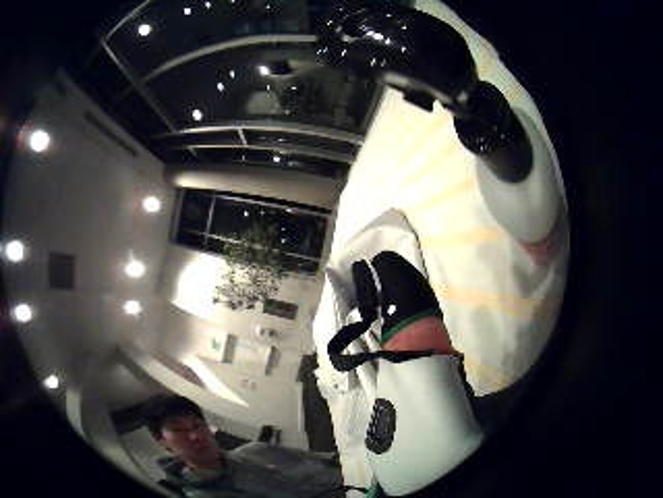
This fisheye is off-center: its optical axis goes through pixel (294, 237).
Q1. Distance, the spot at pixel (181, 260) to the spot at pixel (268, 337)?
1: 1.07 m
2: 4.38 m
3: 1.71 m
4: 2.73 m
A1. 4: 2.73 m

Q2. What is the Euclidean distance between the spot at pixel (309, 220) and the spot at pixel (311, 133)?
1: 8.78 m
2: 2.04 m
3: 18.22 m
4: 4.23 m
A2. 2: 2.04 m

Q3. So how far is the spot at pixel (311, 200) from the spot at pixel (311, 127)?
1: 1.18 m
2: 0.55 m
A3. 1: 1.18 m

